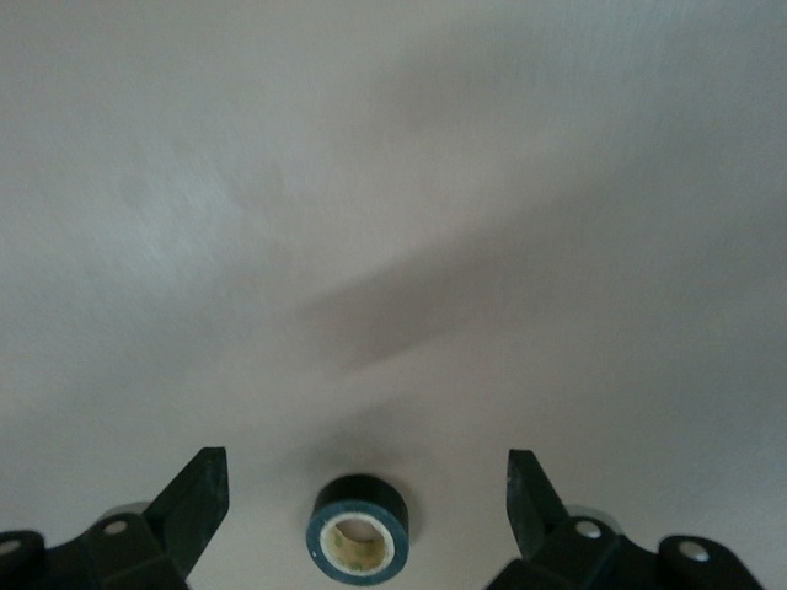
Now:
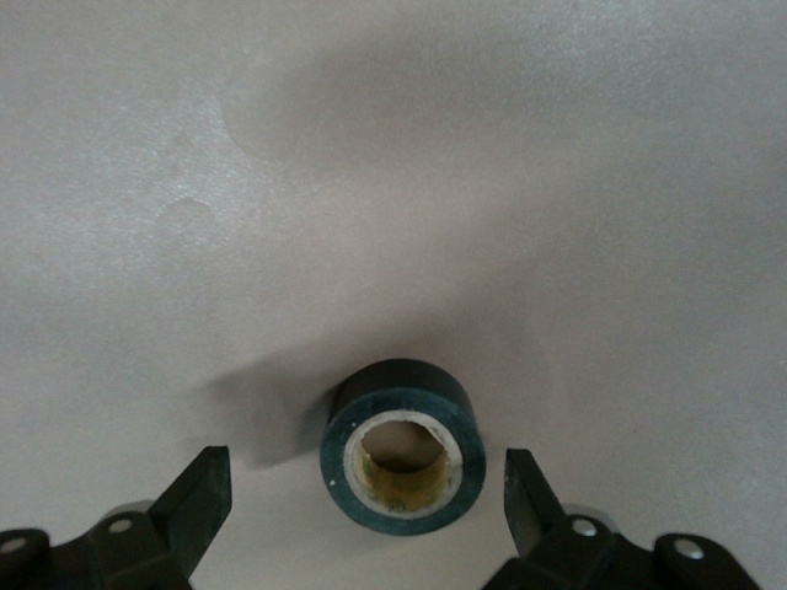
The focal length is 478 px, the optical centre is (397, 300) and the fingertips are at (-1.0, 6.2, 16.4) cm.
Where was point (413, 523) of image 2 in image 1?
[366, 578]
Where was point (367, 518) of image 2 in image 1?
[337, 574]
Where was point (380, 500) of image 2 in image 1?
[345, 564]
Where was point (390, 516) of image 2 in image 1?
[351, 574]
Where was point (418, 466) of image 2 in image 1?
[372, 541]
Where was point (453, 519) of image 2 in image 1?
[391, 576]
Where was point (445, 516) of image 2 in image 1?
[386, 574]
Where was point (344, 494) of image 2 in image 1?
[320, 563]
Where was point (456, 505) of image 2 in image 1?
[393, 568]
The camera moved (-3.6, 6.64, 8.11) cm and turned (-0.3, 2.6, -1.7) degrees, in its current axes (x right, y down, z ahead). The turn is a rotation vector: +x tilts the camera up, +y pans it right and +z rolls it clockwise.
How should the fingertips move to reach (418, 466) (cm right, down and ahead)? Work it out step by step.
In image 1: (372, 541)
Lens distortion: small
Without the rotation = (372, 541) rotated by (0.3, -2.6, 1.7) degrees = (343, 538)
Parallax in x = 343 - 418 = -75 px
Pixels from centre = 343 - 397 = -54 px
Depth = (focal length * move right - pixels from centre * move ahead) / parallax = (478 * (-3.6) - (-54) * 8.11) / (-75) = (-1720.8 - (-437.94)) / (-75) = -1282.86 / (-75) = 17.1 cm
Right of the camera = (x - centre x) * depth / focal length = (418 - 397) * 17.1 / 478 = 0.8 cm
Down from the camera = (y - centre y) * depth / focal length = (466 - 300) * 17.1 / 478 = 5.9 cm
Offset = (right, down, depth) - fingertips = (0.8, 5.9, 17.1) - (-1.0, 6.2, 16.4) = (1.8, -0.3, 0.7) cm
Would the fingertips close on that exact spot? maybe
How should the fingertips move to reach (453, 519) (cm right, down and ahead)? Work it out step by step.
In image 1: (391, 576)
Lens distortion: small
Without the rotation = (391, 576) rotated by (0.3, -2.6, 1.7) degrees = (361, 573)
Parallax in x = 361 - 453 = -92 px
Pixels from centre = 361 - 397 = -36 px
Depth = (focal length * move right - pixels from centre * move ahead) / parallax = (478 * (-3.6) - (-36) * 8.11) / (-92) = (-1720.8 - (-291.96)) / (-92) = -1428.84 / (-92) = 15.5 cm
Right of the camera = (x - centre x) * depth / focal length = (453 - 397) * 15.5 / 478 = 1.8 cm
Down from the camera = (y - centre y) * depth / focal length = (519 - 300) * 15.5 / 478 = 7.1 cm
Offset = (right, down, depth) - fingertips = (1.8, 7.1, 15.5) - (-1.0, 6.2, 16.4) = (2.8, 0.9, -0.9) cm
Would the fingertips close on that exact spot? maybe
